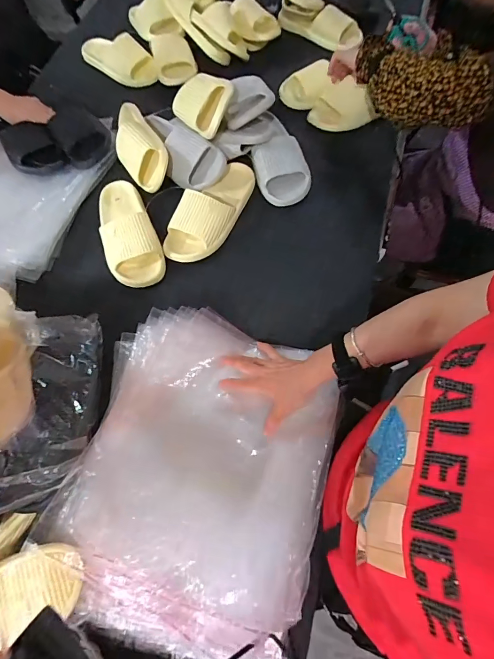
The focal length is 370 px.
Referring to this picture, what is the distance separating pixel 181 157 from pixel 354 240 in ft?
1.322

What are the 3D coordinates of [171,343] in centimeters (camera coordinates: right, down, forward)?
(-11.6, 2.1, 56.7)

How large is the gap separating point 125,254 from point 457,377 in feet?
2.040

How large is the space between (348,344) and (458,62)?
503 millimetres

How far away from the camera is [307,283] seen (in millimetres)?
775

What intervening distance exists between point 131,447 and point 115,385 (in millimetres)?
99

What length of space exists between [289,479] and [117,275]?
1.600 ft

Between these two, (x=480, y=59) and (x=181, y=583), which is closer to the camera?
(x=181, y=583)

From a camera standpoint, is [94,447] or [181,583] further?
[94,447]

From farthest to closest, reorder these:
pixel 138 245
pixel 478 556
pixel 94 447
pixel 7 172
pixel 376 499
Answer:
pixel 7 172 > pixel 138 245 > pixel 94 447 > pixel 376 499 > pixel 478 556

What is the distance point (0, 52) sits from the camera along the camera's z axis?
121.9 centimetres

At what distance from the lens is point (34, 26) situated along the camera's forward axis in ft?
4.132

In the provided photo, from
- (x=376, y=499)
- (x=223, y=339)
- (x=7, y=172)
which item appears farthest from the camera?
(x=7, y=172)

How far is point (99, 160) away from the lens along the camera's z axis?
2.775 ft

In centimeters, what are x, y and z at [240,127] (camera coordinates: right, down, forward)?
(-1.3, -41.5, 75.8)

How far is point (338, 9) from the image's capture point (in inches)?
39.12

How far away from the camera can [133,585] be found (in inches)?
18.53

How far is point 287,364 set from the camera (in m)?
0.569

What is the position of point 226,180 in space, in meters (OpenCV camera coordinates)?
(-0.046, -0.326, 0.807)

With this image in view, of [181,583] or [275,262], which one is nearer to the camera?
[181,583]

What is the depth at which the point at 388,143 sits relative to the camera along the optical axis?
83.2 centimetres

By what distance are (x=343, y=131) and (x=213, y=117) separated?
32.2 cm

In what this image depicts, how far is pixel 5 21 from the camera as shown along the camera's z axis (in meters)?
1.193
